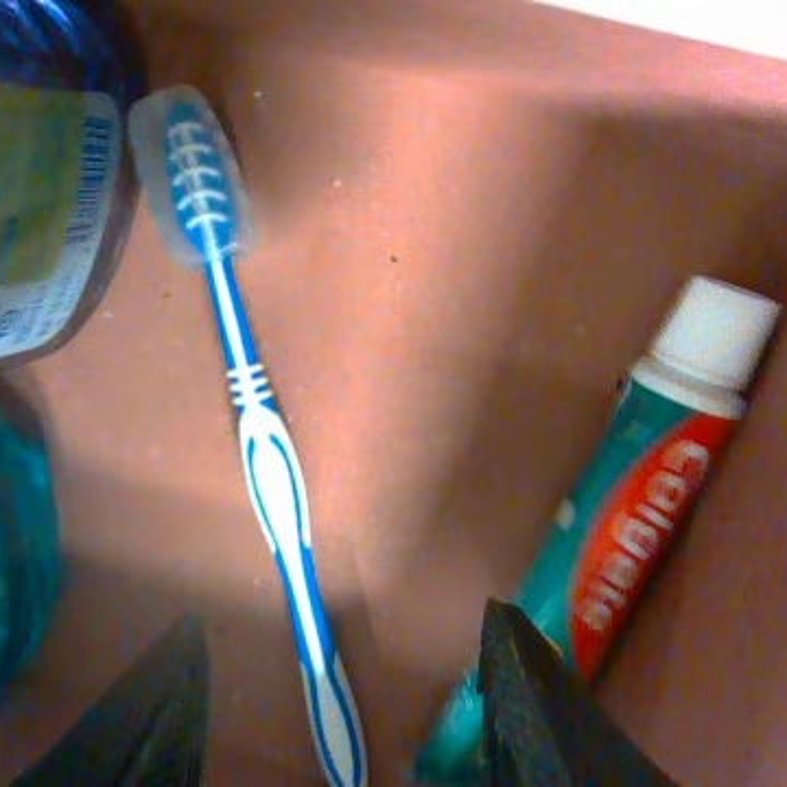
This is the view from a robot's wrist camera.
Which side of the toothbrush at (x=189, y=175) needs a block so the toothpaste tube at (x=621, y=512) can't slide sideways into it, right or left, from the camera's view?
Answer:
right
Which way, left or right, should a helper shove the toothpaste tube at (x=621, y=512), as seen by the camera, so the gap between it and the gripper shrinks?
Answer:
left
